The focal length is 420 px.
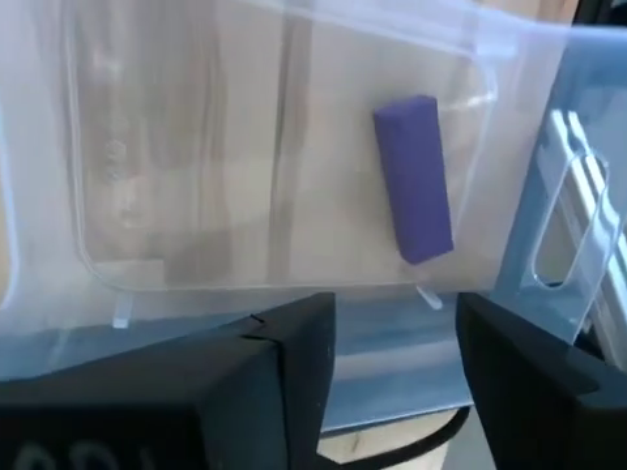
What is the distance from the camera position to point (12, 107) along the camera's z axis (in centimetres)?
14.8

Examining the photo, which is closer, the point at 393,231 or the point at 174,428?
the point at 174,428

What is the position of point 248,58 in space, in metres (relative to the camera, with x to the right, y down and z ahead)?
(-0.024, -0.066, 0.162)

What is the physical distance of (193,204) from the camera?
178 mm

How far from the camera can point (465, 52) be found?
0.611ft

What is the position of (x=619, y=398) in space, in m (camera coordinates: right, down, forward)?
(0.041, 0.022, 0.052)

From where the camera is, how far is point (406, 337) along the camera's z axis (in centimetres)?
23.7

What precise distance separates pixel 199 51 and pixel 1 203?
8.7cm

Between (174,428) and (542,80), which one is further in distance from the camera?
(542,80)

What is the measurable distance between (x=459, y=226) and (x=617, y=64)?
0.124 m

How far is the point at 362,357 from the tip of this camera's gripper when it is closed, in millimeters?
132

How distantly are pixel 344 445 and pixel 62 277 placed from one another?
0.179 m

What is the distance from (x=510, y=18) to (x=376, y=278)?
0.139 m

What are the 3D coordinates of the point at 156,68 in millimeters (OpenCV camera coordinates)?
(-55, -59, 155)

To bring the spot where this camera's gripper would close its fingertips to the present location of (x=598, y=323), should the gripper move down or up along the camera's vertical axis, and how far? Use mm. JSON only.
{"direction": "down", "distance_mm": 21}

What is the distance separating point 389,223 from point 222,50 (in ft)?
0.351

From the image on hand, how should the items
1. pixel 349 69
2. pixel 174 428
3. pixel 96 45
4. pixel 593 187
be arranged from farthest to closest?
pixel 593 187 > pixel 349 69 > pixel 96 45 > pixel 174 428

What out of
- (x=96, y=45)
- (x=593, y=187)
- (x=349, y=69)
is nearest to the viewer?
(x=96, y=45)

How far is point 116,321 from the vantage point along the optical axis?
7.42 inches

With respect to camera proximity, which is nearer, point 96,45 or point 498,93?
point 96,45

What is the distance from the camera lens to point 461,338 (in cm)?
9.6

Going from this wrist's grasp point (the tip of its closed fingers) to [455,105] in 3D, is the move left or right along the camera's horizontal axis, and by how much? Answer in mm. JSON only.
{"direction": "right", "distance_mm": 46}

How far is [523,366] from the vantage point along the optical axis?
6.7 centimetres

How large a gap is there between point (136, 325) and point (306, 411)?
0.467 feet

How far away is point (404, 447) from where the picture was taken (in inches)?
10.13

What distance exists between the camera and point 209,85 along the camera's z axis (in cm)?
16.2

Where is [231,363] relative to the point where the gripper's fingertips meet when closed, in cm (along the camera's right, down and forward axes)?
(-3.2, -0.3, -5.0)
